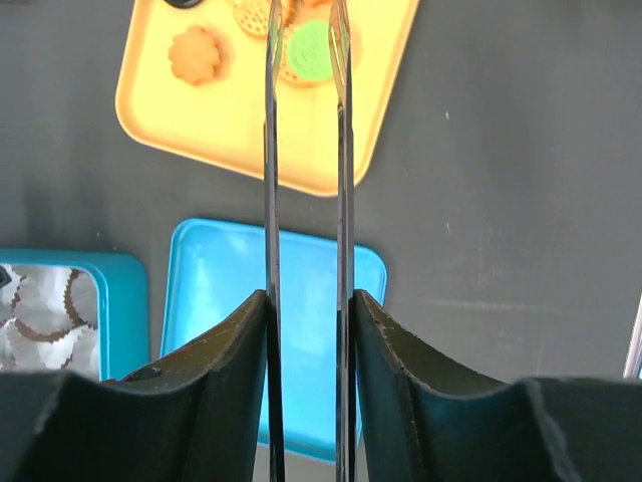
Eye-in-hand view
Please report the distance between the lens and the green cookie seen at (x=309, y=48). Measure in mm. Answer: 298mm
Range to the tray seen at (x=231, y=131) in mm? Answer: 324mm
I'd like the distance from the camera to the spot at pixel (x=236, y=161). Measure in mm. Answer: 326mm
How far is the green cookie seen at (x=309, y=48) from the tray seen at (x=231, y=131) in mm? Answer: 90mm
Let me know the depth of the spot at pixel (x=588, y=236). Measure in mm. Answer: 288mm
Camera distance of the spot at pixel (x=303, y=97) in mm? Answer: 311mm
Tell me the distance from the viewpoint to the spot at pixel (x=258, y=121). Measure in mm. Answer: 320mm
